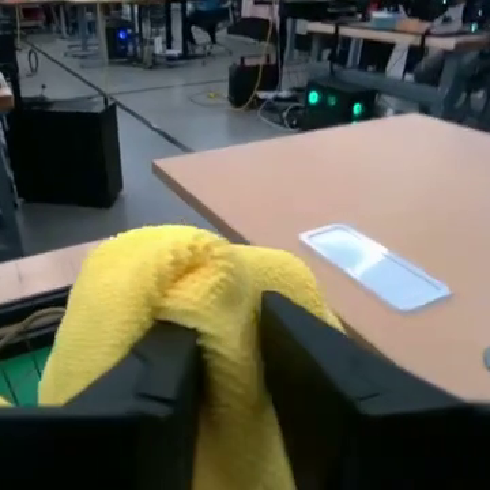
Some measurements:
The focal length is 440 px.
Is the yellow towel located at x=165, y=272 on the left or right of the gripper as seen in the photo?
left
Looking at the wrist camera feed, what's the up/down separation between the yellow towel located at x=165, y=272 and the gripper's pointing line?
up: 0.7 inches
